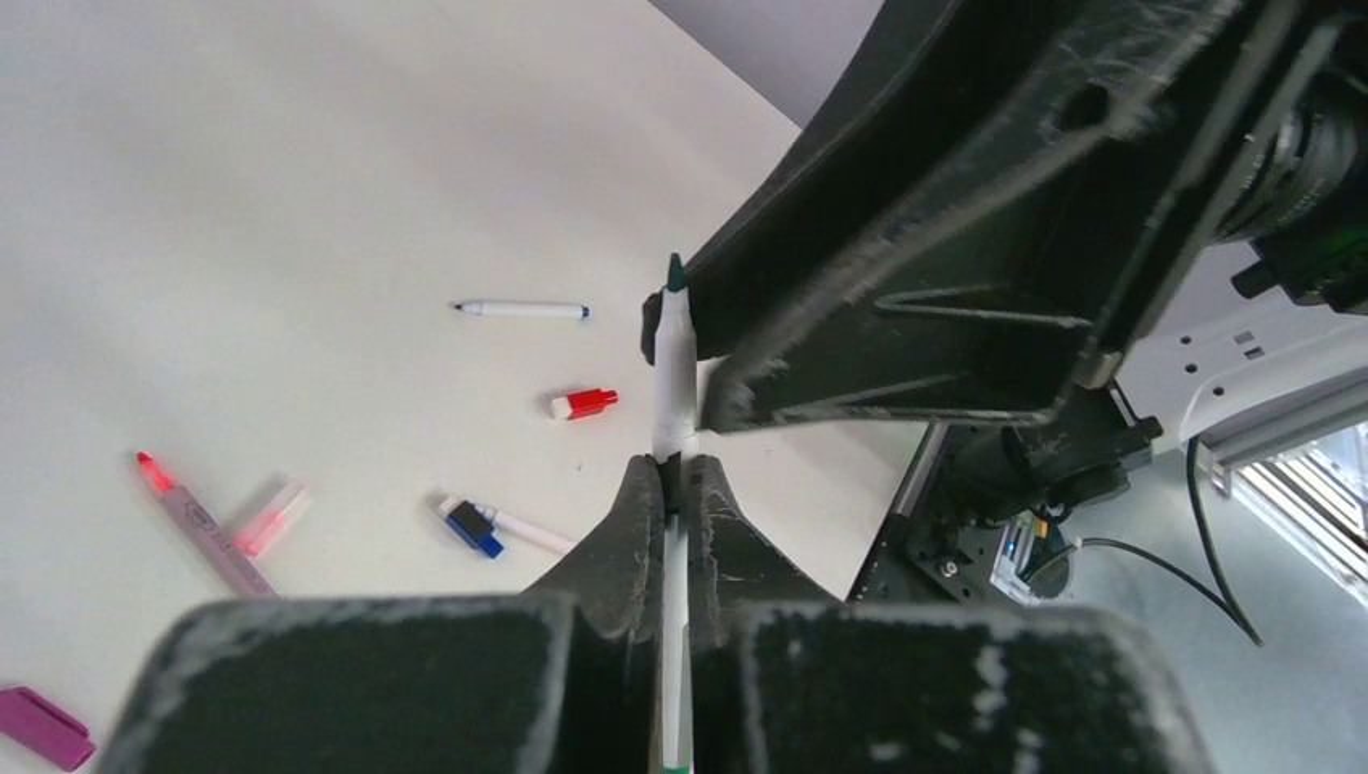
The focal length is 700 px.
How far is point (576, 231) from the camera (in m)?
0.512
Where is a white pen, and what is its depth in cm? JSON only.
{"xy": [476, 307], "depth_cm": 43.8}
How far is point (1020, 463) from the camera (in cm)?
46.1
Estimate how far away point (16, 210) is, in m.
0.357
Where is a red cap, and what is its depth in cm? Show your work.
Pixel: (581, 403)
Edge pixels: (550, 412), (616, 395)
Span in the image = sqrt((616 - 550)**2 + (412 - 395)**2) = 68 px
Real span ~ 4.3 cm
Depth = focal length * real span / span in the image = 700 * 4.3 / 68 = 44.3 cm
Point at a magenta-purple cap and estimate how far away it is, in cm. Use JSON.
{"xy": [44, 729], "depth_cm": 26.4}
